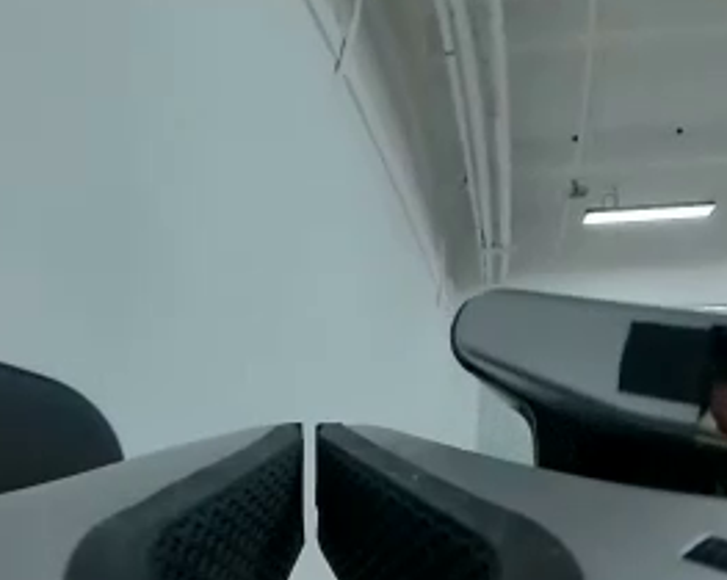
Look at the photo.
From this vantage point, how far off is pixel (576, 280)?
428.7 cm
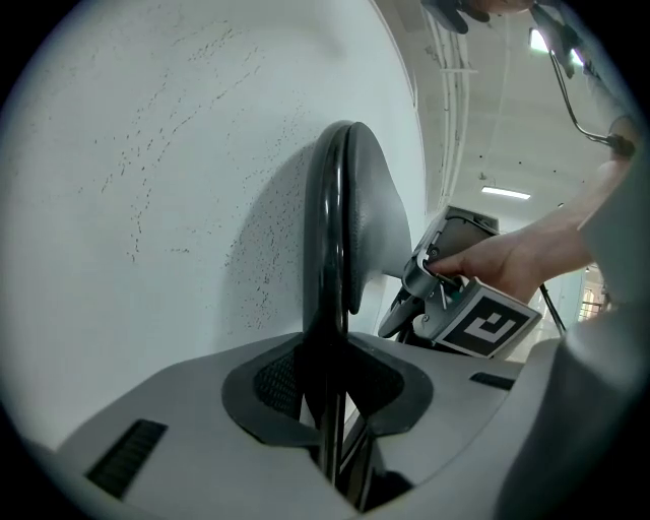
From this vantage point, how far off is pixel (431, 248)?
13.7 cm
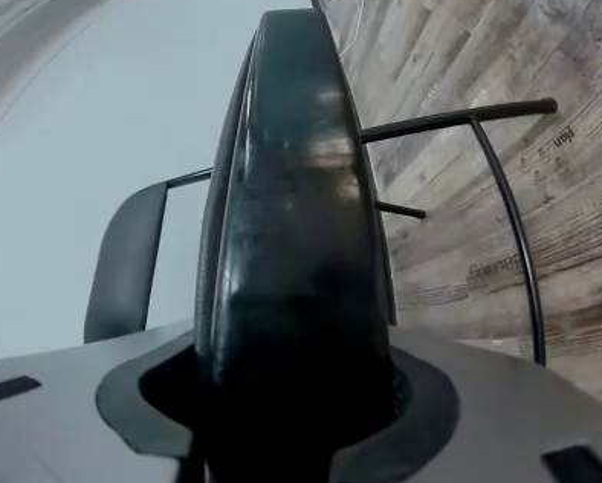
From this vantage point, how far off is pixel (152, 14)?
106.2 cm
